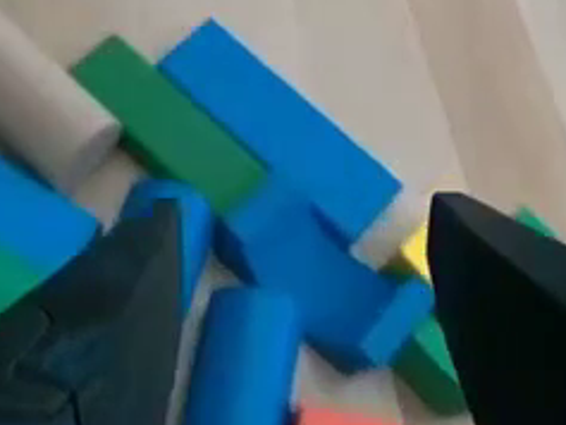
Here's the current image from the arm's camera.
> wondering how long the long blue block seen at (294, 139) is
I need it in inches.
3.5
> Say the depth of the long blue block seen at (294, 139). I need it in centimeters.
26.2
